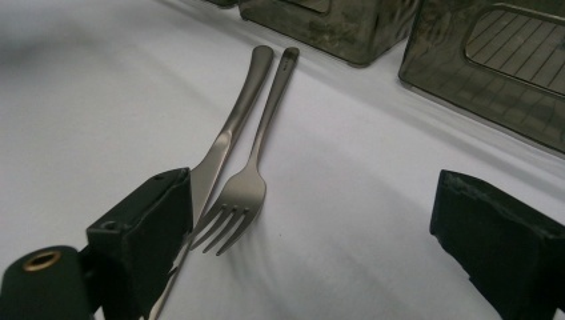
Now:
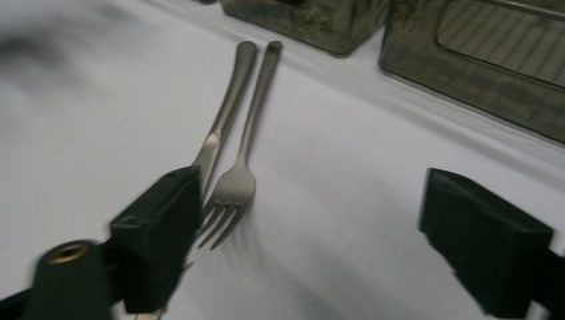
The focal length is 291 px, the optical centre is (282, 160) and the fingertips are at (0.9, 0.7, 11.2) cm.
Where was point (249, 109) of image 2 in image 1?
[263, 112]
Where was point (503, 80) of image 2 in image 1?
[531, 98]
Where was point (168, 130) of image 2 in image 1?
[176, 127]
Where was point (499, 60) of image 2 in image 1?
[528, 76]
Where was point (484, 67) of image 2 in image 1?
[512, 82]
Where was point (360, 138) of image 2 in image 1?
[378, 148]
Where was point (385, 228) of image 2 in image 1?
[403, 244]
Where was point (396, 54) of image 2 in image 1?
[418, 66]
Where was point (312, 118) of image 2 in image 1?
[328, 125]
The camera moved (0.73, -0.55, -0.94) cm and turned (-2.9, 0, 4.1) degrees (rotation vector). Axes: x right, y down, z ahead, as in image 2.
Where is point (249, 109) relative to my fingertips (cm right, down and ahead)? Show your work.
Same point in image 1: (263, 112)
Lens distortion: small
With the camera's turn undone = (263, 112) rotated by (2.9, 0, -4.1) degrees = (259, 98)
Disparity in y = 98 − 109 = -11 px
Pixels from centre = 98 − 160 = -62 px
Depth = (focal length × move down − pixels from centre × move ahead) / disparity = (291 × (-0.55) − (-62) × (-0.94)) / (-11) = (-160.05 − 58.28) / (-11) = -218.33 / (-11) = 19.8 cm
Right of the camera = (x − centre x) × depth / focal length = (249 − 282) × 19.8 / 291 = -2.2 cm
Down from the camera = (y − centre y) × depth / focal length = (109 − 160) × 19.8 / 291 = -3.5 cm
Offset = (right, down, depth) − fingertips = (-2.2, -3.5, 19.8) − (0.9, 0.7, 11.2) = (-3.1, -4.2, 8.6) cm
Between the fingers? no
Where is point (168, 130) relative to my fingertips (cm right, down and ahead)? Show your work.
Same point in image 1: (176, 127)
Lens distortion: small
With the camera's turn undone = (176, 127) rotated by (2.9, 0, -4.1) degrees = (173, 120)
Disparity in y = 120 − 130 = -10 px
Pixels from centre = 120 − 160 = -40 px
Depth = (focal length × move down − pixels from centre × move ahead) / disparity = (291 × (-0.55) − (-40) × (-0.94)) / (-10) = (-160.05 − 37.6) / (-10) = -197.65 / (-10) = 19.8 cm
Right of the camera = (x − centre x) × depth / focal length = (168 − 282) × 19.8 / 291 = -7.8 cm
Down from the camera = (y − centre y) × depth / focal length = (130 − 160) × 19.8 / 291 = -2.0 cm
Offset = (right, down, depth) − fingertips = (-7.8, -2.0, 19.8) − (0.9, 0.7, 11.2) = (-8.7, -2.7, 8.6) cm
Between the fingers? no
